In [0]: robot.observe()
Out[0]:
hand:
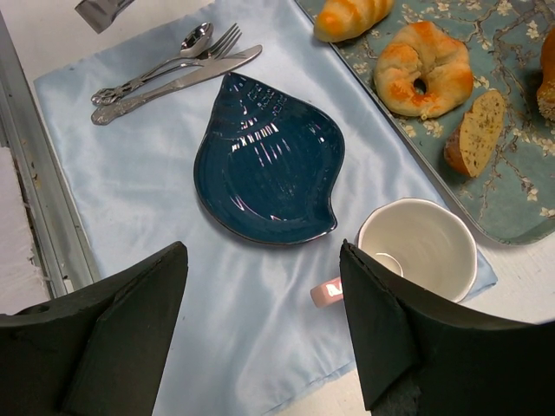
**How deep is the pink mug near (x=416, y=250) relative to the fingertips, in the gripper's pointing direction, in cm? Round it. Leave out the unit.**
8

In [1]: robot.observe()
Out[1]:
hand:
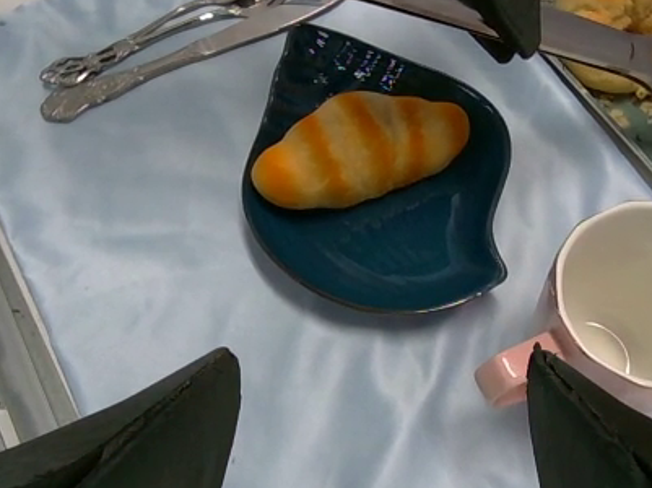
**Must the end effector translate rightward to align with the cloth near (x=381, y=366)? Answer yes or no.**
No

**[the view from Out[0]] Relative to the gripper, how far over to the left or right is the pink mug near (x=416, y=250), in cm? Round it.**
right by 12

